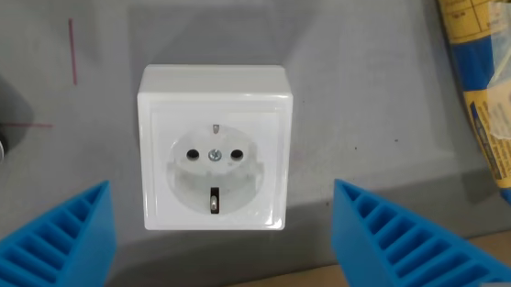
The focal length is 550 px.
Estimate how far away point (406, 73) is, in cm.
25.8
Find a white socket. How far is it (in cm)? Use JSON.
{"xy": [214, 122], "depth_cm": 21.5}
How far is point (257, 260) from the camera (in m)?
0.302
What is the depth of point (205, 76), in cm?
23.6
